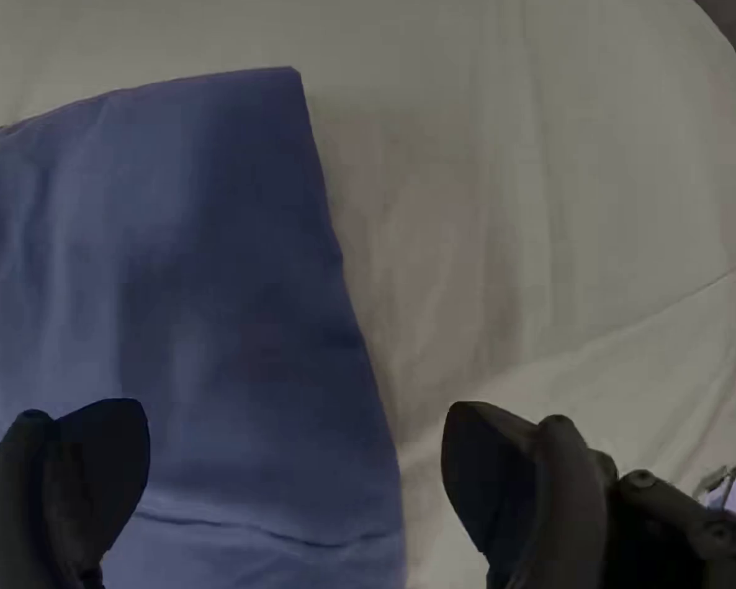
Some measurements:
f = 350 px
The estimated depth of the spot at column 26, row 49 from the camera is 10.4 cm.
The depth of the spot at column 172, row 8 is 12.4 cm.
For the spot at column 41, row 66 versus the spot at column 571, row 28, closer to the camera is the spot at column 41, row 66.
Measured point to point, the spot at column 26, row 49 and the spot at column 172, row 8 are 10.6 cm apart.
